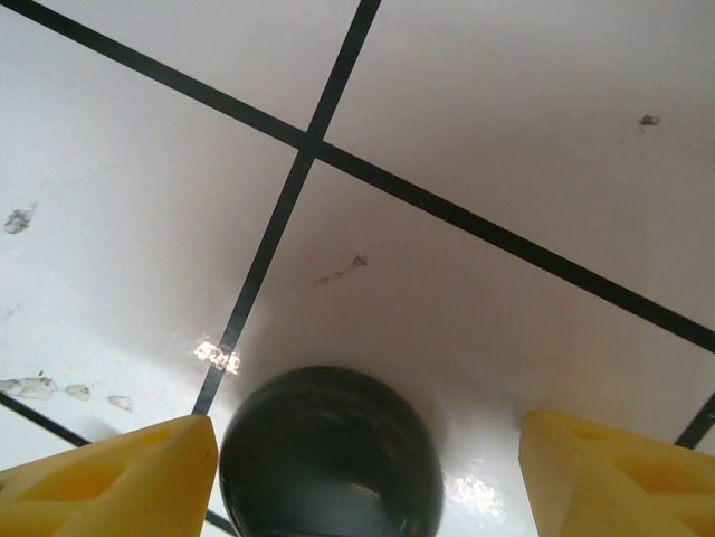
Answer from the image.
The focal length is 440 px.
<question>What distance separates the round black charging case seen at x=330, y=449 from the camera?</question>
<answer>Maybe 0.085 m.</answer>
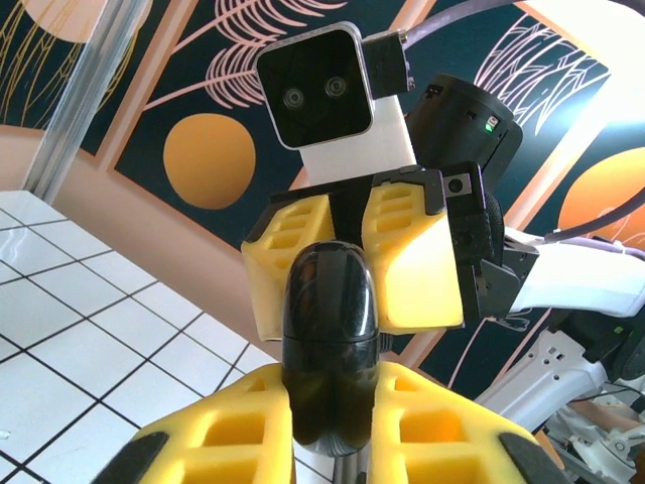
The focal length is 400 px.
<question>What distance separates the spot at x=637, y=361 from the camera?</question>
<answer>Maybe 0.390 m.</answer>
